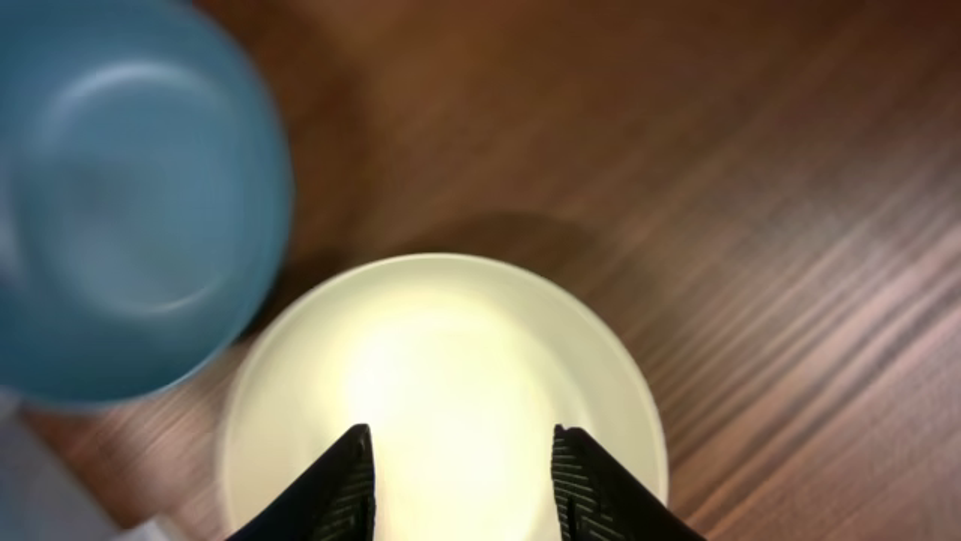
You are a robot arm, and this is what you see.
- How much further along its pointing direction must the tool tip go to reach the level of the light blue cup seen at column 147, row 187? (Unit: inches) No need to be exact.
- About 8 inches
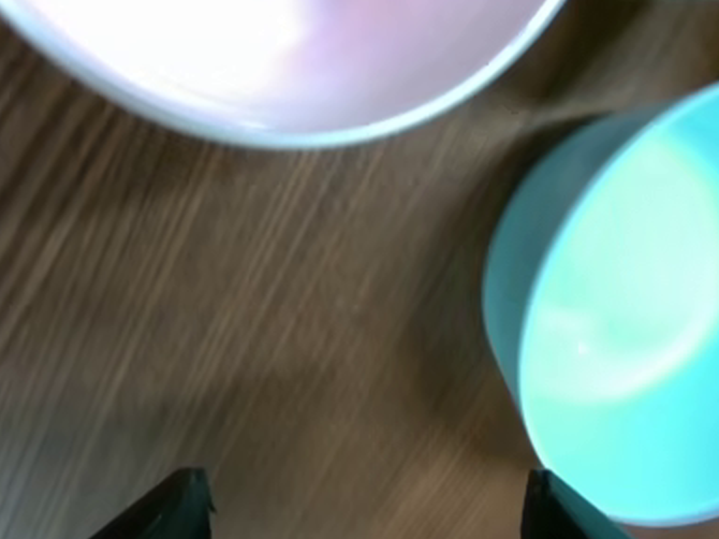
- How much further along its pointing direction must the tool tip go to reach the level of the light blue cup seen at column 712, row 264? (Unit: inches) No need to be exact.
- About 5 inches
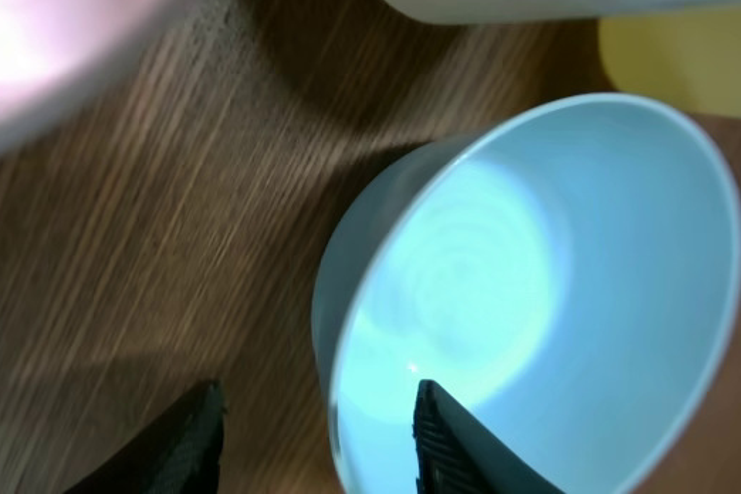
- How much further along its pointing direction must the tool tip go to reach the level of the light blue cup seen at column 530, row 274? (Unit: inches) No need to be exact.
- About 3 inches
